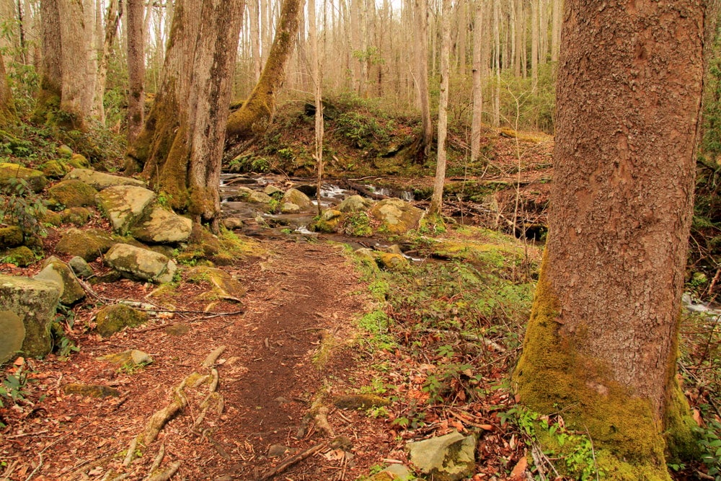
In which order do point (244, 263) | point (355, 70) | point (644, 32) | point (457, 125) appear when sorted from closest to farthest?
point (644, 32) → point (244, 263) → point (457, 125) → point (355, 70)

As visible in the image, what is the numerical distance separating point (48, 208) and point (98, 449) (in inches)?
171

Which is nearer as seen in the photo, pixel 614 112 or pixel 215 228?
pixel 614 112

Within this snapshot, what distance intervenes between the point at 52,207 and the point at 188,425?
14.5 feet

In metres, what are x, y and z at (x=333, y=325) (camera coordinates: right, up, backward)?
(-0.32, -1.02, -4.85)

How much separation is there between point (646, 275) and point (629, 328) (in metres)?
0.32

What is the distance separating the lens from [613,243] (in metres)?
2.31

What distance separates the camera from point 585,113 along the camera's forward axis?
7.66ft

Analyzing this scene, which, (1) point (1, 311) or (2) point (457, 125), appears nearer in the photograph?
(1) point (1, 311)

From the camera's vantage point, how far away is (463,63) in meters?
24.1

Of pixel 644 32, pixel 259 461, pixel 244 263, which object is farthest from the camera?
pixel 244 263

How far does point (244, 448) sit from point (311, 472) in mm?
545

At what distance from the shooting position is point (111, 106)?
645 inches

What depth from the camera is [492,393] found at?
299 cm

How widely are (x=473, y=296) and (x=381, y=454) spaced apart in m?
2.90

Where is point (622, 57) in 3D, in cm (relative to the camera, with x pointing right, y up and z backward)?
(142, 99, -220)

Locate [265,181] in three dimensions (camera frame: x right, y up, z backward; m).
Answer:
(-4.00, 2.49, -17.11)

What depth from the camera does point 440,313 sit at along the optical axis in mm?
4828

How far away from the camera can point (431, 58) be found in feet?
105

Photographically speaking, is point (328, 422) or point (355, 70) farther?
point (355, 70)

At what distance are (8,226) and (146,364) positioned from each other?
249 centimetres

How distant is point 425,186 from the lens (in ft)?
54.0

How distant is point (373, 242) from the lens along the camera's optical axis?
10.2 meters
